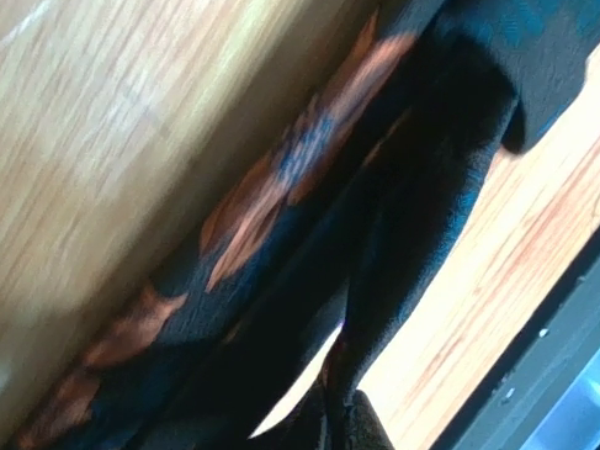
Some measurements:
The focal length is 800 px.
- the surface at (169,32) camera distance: 0.091 m
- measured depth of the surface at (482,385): 0.318 m
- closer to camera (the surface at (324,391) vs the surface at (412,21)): The surface at (412,21)
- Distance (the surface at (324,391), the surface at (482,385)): 0.200 m
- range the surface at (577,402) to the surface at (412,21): 0.411 m
